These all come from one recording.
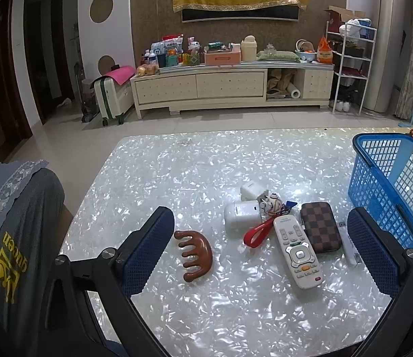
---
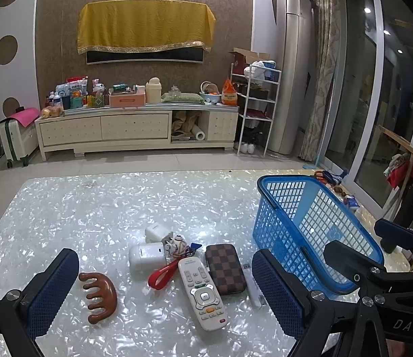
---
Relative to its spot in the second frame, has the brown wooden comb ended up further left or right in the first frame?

right

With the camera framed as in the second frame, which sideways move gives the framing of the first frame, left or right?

left

